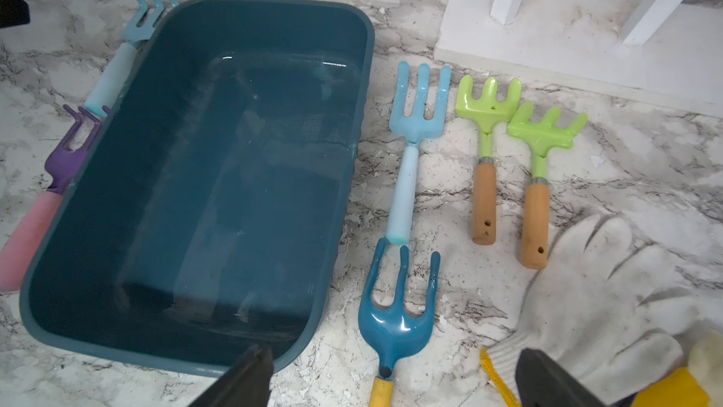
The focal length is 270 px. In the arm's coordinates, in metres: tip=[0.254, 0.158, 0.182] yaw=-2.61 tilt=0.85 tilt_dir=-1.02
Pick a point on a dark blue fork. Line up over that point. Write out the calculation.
Dark blue fork: at (391, 329)
Spot straight below the gripper: (393, 346)
Error right in the picture ≈ -0.002 m
Error up in the picture ≈ 0.013 m
Picture right, in the arm's axes = (cos(yaw), sin(yaw)) = (cos(-2.61), sin(-2.61)) = (-0.862, -0.507)
Picture up, in the arm's axes = (-sin(yaw), cos(yaw)) = (0.507, -0.862)
Move = error right · picture right + error up · picture up = -0.002 · (-0.862, -0.507) + 0.013 · (0.507, -0.862) = (0.008, -0.010) m
Target = tip + move = (0.254, 0.158) + (0.008, -0.010) = (0.262, 0.148) m
Distance to move = √(0.008² + (-0.010)²) = 0.013 m
Lined up before the move (within 0.02 m)? 0.013 < 0.02, so yes
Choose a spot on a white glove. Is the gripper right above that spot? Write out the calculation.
White glove: at (599, 292)
Spot straight below the gripper: (393, 346)
Error right in the picture ≈ 0.193 m
Error up in the picture ≈ 0.043 m
Picture right, in the arm's axes = (cos(yaw), sin(yaw)) = (cos(-2.61), sin(-2.61)) = (-0.862, -0.507)
Picture up, in the arm's axes = (-sin(yaw), cos(yaw)) = (0.507, -0.862)
Move = error right · picture right + error up · picture up = 0.193 · (-0.862, -0.507) + 0.043 · (0.507, -0.862) = (-0.145, -0.135) m
Target = tip + move = (0.254, 0.158) + (-0.145, -0.135) = (0.109, 0.023) m
Distance to move = √((-0.145)² + (-0.135)²) = 0.198 m
Lined up (within 0.02 m)? 0.198 ≥ 0.02, so no
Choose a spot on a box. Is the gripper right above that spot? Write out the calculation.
Box: at (184, 182)
Spot straight below the gripper: (393, 346)
Error right in the picture ≈ -0.237 m
Error up in the picture ≈ 0.157 m
Picture right, in the arm's axes = (cos(yaw), sin(yaw)) = (cos(-2.61), sin(-2.61)) = (-0.862, -0.507)
Picture up, in the arm's axes = (-sin(yaw), cos(yaw)) = (0.507, -0.862)
Move = error right · picture right + error up · picture up = -0.237 · (-0.862, -0.507) + 0.157 · (0.507, -0.862) = (0.284, -0.015) m
Target = tip + move = (0.254, 0.158) + (0.284, -0.015) = (0.538, 0.143) m
Distance to move = √(0.284² + (-0.015)²) = 0.284 m
Lined up (within 0.02 m)? 0.284 ≥ 0.02, so no
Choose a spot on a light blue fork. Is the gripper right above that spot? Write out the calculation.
Light blue fork: at (410, 147)
Spot straight below the gripper: (393, 346)
Error right in the picture ≈ 0.020 m
Error up in the picture ≈ 0.186 m
Picture right, in the arm's axes = (cos(yaw), sin(yaw)) = (cos(-2.61), sin(-2.61)) = (-0.862, -0.507)
Picture up, in the arm's axes = (-sin(yaw), cos(yaw)) = (0.507, -0.862)
Move = error right · picture right + error up · picture up = 0.020 · (-0.862, -0.507) + 0.186 · (0.507, -0.862) = (0.077, -0.170) m
Target = tip + move = (0.254, 0.158) + (0.077, -0.170) = (0.331, -0.012) m
Distance to move = √(0.077² + (-0.170)²) = 0.187 m
Lined up (within 0.02 m)? 0.187 ≥ 0.02, so no
